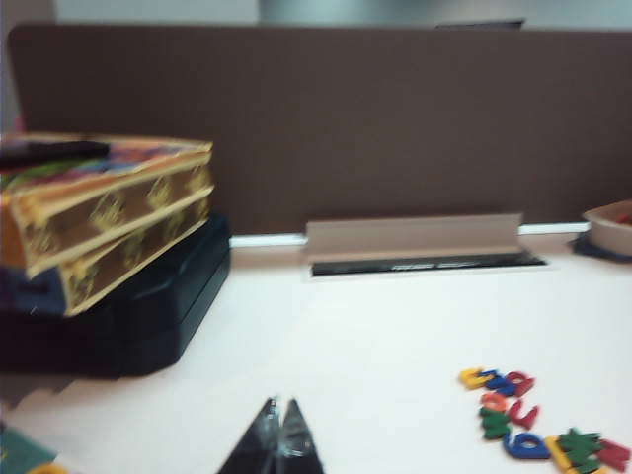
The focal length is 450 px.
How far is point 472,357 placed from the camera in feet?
1.538

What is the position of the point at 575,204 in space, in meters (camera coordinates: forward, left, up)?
(0.801, -0.446, 0.059)

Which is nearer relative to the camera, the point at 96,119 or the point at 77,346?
the point at 77,346

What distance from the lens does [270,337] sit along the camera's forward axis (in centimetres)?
50.7

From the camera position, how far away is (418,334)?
1.674 ft

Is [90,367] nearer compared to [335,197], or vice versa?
[90,367]

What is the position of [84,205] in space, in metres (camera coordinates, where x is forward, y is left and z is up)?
(0.370, 0.197, 0.027)

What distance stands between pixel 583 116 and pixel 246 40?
1.806 ft

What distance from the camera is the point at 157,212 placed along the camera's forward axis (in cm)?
46.1

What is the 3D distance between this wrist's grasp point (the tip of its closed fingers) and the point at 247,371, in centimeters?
37.2

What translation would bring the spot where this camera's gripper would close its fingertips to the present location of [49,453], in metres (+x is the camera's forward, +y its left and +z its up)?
(0.212, 0.179, -0.110)

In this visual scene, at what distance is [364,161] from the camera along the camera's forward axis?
72.0 cm

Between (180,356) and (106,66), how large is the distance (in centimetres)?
42.3

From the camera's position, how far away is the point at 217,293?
600 millimetres

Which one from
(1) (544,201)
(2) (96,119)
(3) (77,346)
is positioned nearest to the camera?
(3) (77,346)

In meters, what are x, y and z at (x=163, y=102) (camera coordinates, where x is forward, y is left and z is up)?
(0.652, 0.233, 0.197)

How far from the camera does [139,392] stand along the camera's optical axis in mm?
420

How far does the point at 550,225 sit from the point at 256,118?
55.4cm

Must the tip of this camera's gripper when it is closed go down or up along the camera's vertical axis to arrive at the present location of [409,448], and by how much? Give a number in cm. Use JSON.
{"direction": "down", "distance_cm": 12.9}

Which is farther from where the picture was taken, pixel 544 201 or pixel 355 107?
pixel 544 201

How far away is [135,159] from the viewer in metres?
0.461

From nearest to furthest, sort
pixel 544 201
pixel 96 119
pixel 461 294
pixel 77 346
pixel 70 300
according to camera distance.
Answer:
pixel 70 300
pixel 77 346
pixel 461 294
pixel 96 119
pixel 544 201

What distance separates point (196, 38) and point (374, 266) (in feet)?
1.361

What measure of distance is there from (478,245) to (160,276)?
1.718 feet

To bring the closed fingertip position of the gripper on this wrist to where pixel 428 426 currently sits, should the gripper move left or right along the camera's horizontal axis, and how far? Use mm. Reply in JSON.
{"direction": "right", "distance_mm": 97}

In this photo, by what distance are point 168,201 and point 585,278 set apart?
1.875 feet

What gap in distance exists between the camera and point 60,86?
62.7 centimetres
